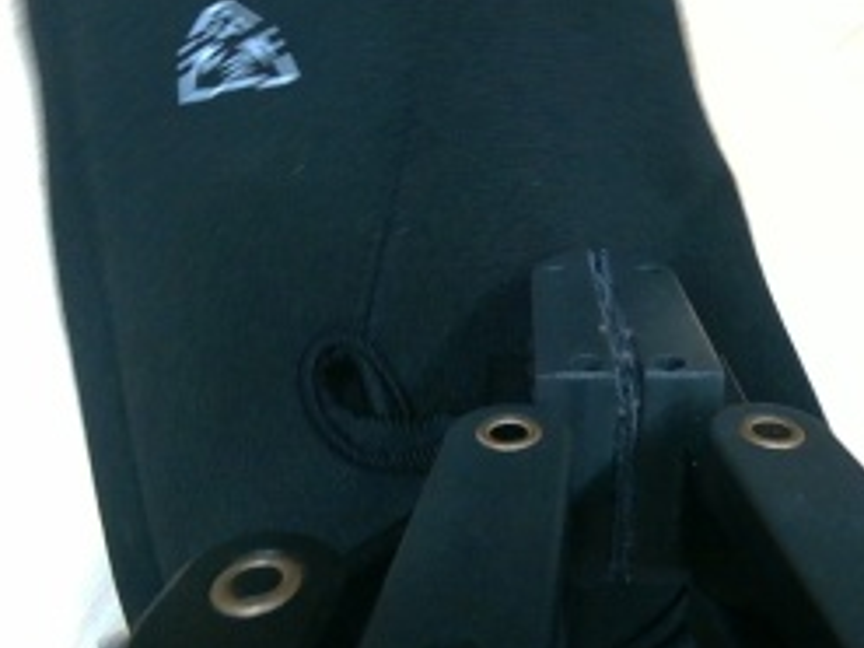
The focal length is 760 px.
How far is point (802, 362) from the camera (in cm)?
15.6
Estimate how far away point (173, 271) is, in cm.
14.0
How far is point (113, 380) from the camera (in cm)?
13.4
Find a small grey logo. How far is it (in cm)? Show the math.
Position in the image: (236, 57)
Edge pixels: (178, 57), (278, 38)
Span in pixels = √((278 - 178)² + (57 - 38)²) = 102 px
Real span ≈ 2.0 cm
Distance from the camera = focal length · real span / span in pixels = 760 · 2.0 / 102 = 14.9 cm
